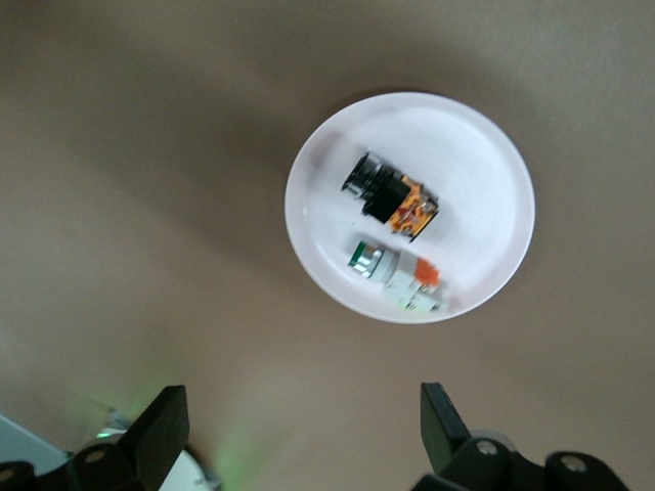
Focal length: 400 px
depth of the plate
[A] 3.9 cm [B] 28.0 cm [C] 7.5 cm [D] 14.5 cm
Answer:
B
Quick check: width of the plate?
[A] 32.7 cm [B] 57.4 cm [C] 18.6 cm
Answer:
C
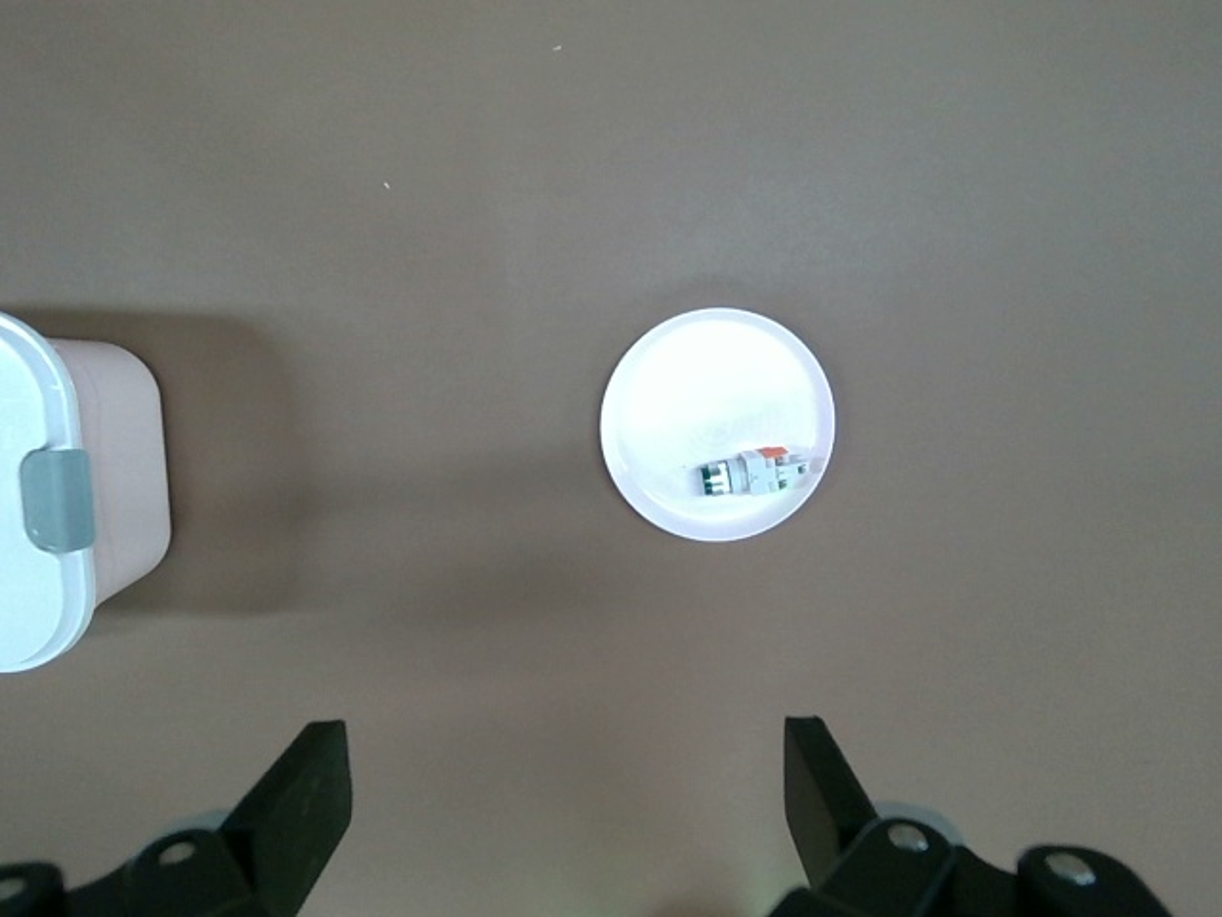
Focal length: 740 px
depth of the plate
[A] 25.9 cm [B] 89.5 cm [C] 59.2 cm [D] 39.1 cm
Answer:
C
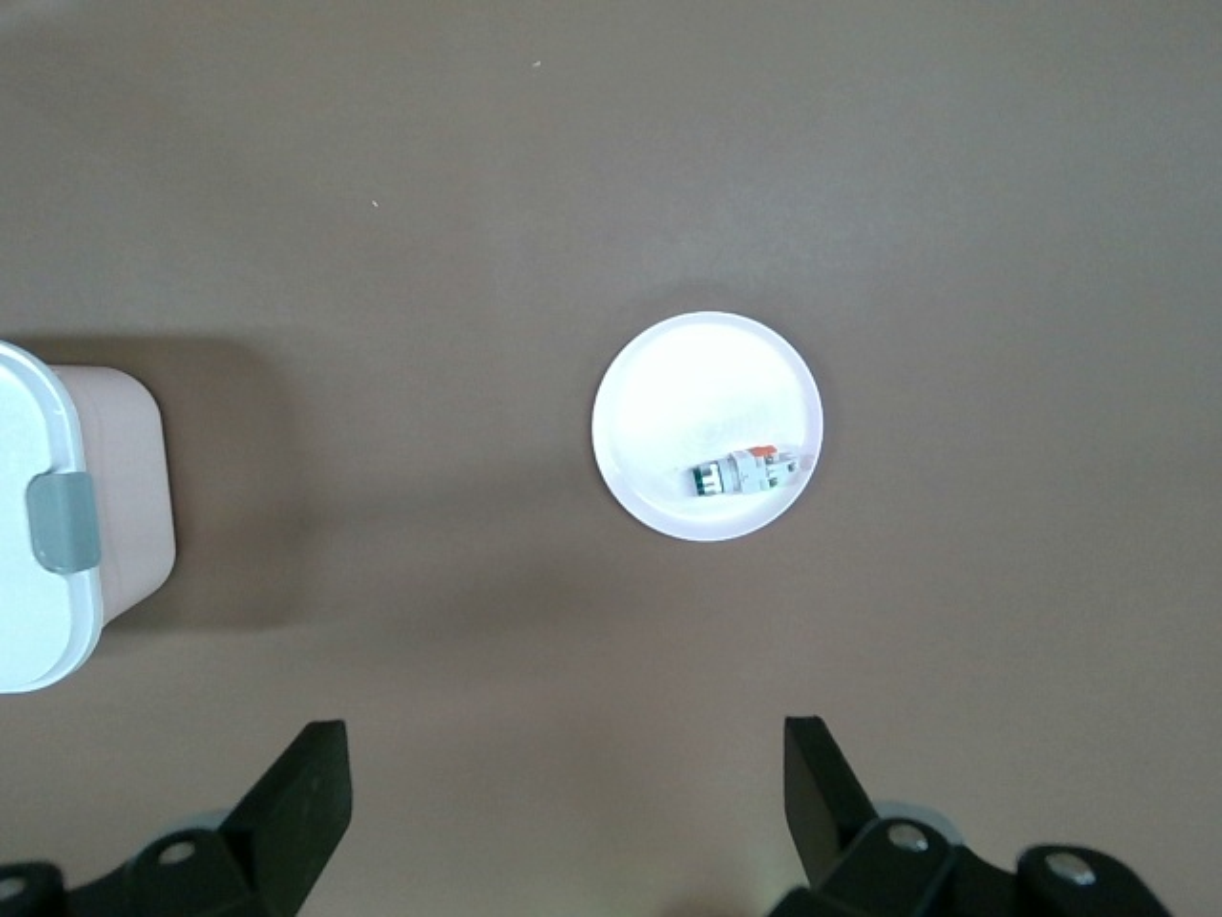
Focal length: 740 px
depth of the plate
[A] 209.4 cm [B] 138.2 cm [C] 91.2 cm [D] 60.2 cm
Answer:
D
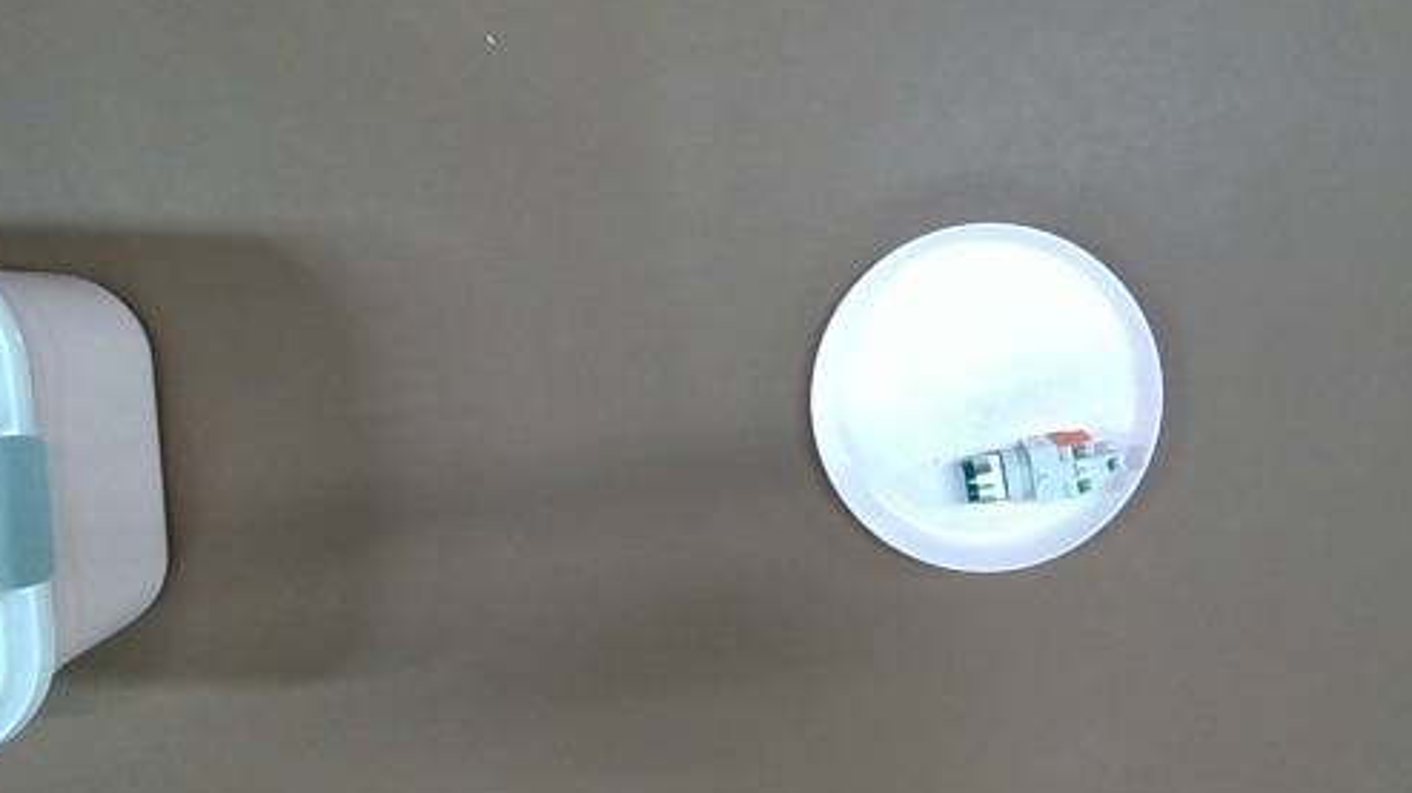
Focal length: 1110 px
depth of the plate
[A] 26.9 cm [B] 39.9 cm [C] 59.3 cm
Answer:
C
